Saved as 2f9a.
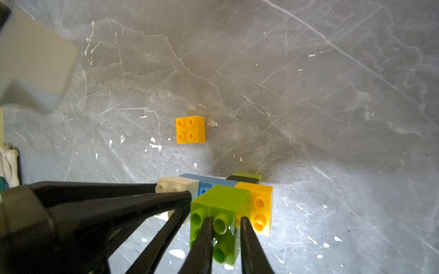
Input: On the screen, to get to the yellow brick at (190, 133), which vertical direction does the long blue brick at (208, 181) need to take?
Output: up
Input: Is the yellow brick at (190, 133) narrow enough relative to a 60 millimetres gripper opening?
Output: yes
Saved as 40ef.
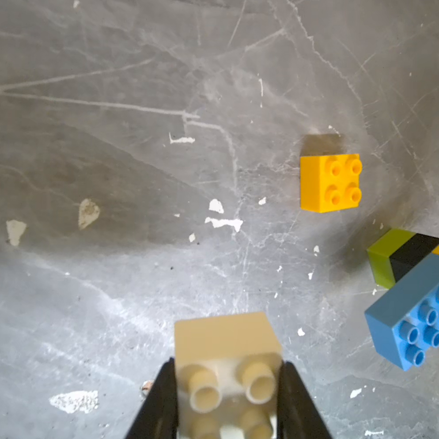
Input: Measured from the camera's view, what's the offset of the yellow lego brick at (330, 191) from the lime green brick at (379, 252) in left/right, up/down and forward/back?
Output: 53 millimetres left, then 38 millimetres up, then 44 millimetres back
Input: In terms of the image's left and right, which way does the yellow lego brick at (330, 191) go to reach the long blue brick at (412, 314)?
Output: right
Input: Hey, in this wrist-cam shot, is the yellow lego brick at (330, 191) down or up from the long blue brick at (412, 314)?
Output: up
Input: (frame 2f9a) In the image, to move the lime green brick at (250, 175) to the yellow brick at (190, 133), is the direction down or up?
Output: up
